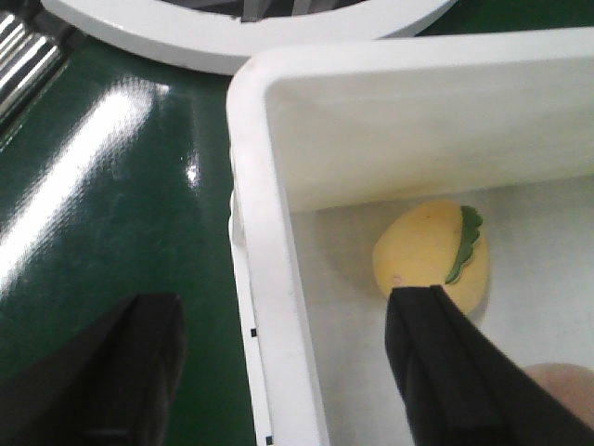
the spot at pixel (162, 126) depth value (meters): 0.398
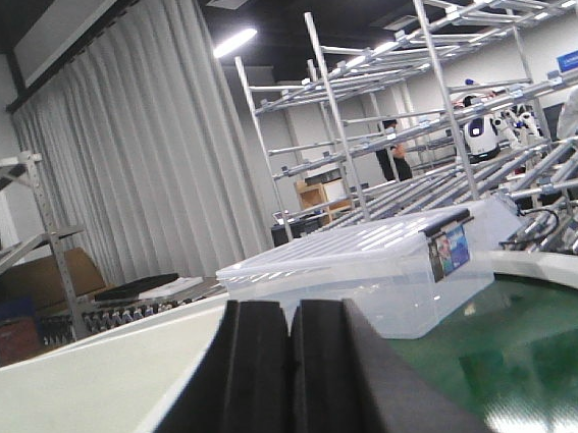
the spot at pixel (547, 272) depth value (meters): 0.951
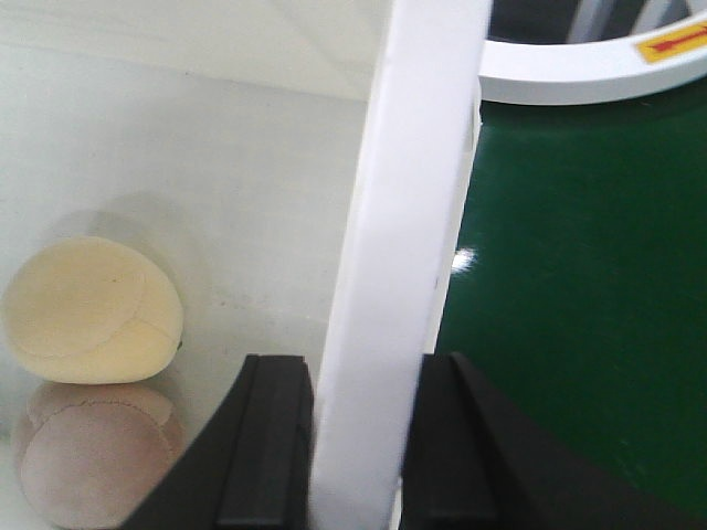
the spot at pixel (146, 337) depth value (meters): 0.273
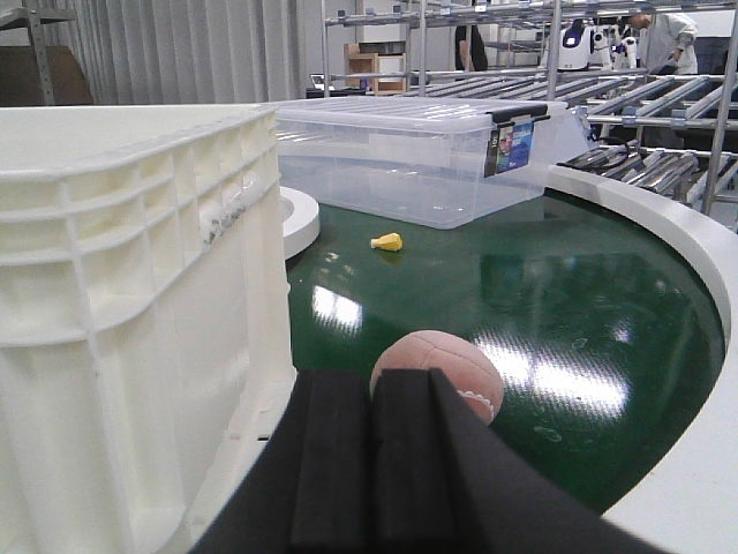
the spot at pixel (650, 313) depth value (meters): 0.575
